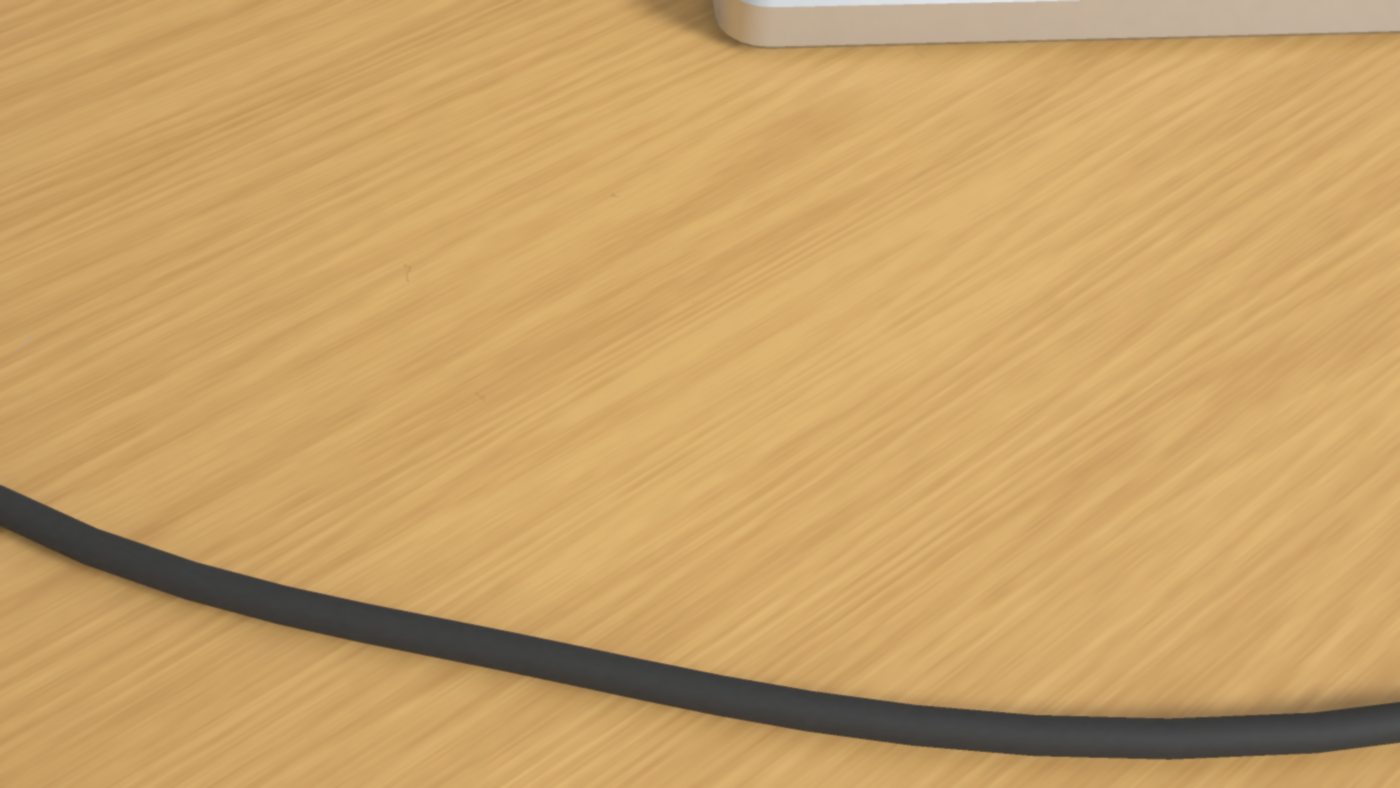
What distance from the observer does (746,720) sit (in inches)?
7.51

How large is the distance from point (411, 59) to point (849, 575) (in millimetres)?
123

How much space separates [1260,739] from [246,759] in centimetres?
11.7

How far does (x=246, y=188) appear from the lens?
0.250 meters

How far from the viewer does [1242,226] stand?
253mm

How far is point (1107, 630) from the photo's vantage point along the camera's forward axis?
0.203 m

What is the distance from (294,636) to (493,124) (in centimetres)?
9.9

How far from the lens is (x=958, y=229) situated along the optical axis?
25.0 centimetres

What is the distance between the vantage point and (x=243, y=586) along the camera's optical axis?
0.644 feet

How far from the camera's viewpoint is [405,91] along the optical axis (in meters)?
0.266

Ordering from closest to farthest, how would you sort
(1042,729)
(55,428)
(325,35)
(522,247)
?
(1042,729), (55,428), (522,247), (325,35)

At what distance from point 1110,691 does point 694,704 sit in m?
0.051

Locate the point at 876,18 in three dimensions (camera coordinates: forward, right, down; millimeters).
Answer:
(272, 30, -63)

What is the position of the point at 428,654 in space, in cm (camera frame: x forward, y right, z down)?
(19.4, -3.2, 3.1)

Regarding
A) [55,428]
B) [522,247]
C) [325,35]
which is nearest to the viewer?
[55,428]

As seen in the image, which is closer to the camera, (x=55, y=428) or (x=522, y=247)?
(x=55, y=428)

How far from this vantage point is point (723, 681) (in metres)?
0.190

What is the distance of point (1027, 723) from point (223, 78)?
6.58 inches

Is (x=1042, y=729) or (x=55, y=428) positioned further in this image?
(x=55, y=428)

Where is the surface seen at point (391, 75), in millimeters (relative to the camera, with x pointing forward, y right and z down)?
(269, -51, -53)

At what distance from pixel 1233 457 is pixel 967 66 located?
89 mm

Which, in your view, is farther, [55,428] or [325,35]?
[325,35]

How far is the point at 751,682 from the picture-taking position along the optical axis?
0.191 meters
